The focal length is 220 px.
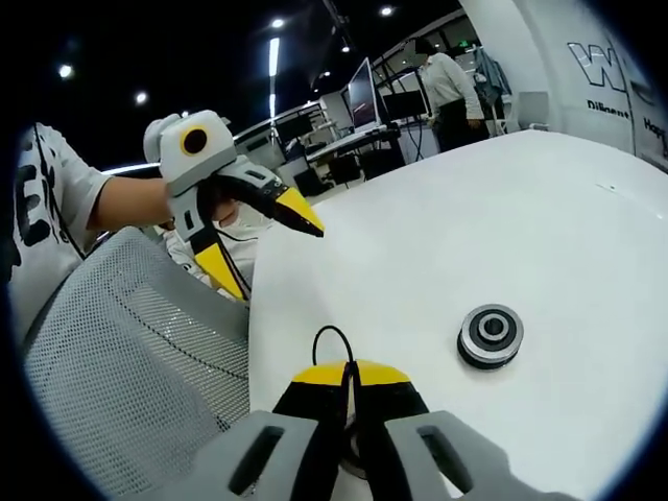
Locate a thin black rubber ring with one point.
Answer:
[331, 344]

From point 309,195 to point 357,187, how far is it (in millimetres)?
3356

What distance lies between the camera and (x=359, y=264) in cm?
24.8

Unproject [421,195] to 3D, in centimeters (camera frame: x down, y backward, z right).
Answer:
(-10.1, -34.6, 12.9)

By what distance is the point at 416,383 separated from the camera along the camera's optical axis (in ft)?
0.38

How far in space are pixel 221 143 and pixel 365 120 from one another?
2.163ft

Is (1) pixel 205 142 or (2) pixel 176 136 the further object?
(1) pixel 205 142

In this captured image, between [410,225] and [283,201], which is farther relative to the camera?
[410,225]

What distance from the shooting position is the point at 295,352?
0.17 metres

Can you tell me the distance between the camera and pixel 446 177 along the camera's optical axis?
1.245 ft

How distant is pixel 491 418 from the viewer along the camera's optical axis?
76mm

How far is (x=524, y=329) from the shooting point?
0.11 m

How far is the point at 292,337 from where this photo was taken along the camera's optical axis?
0.19 meters

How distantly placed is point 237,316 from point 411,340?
20.1 centimetres

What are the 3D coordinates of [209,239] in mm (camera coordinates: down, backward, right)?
(-12, -141, -99)

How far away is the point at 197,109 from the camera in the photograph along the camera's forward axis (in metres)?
2.68

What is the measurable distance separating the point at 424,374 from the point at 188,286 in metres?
0.24

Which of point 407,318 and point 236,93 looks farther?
point 236,93
